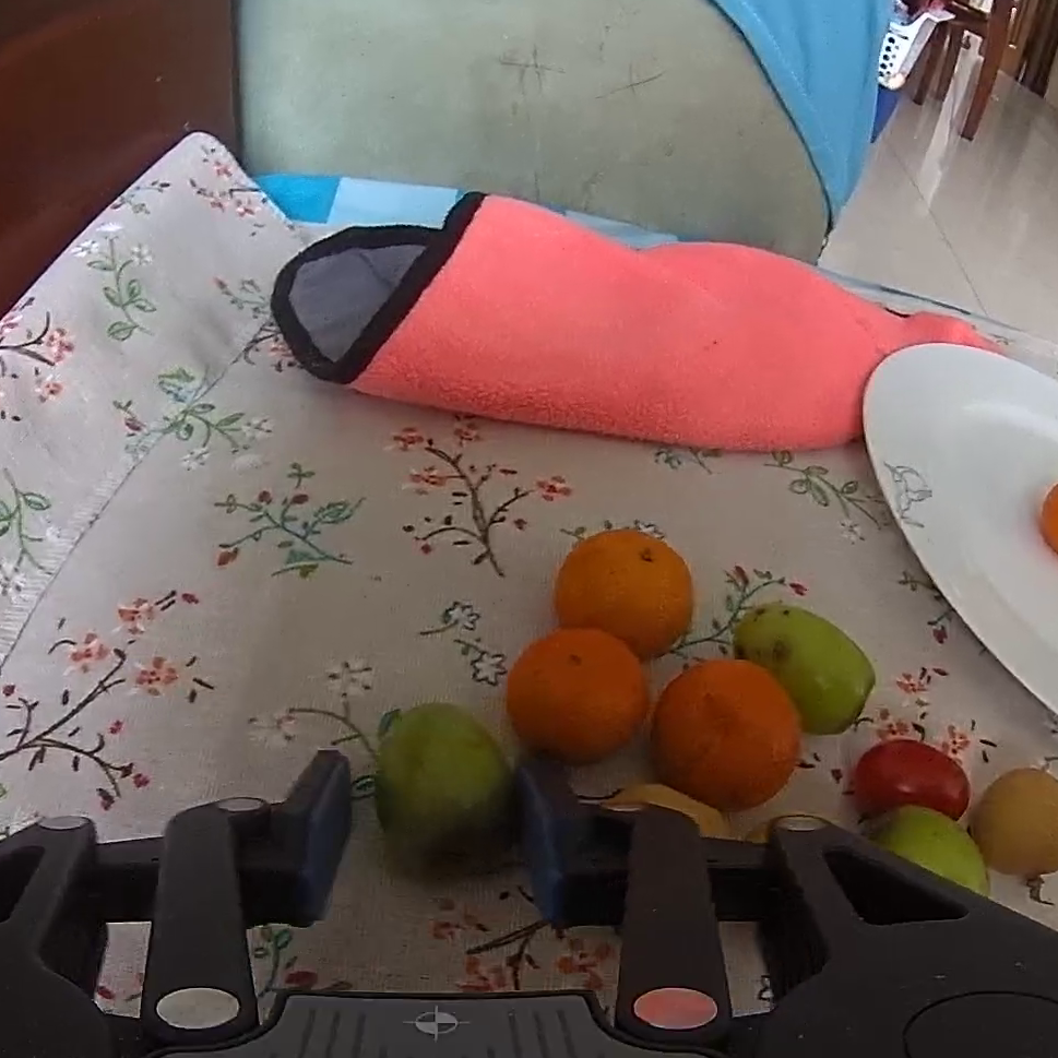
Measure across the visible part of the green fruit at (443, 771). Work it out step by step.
True size ≈ 3.5 cm
Edge pixels: (438, 702), (451, 873)
Size in pixels = √((451 − 438)² + (873 − 702)²) = 171 px
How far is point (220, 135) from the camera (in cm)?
34.4
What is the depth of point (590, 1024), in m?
0.058
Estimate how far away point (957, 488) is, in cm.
24.0
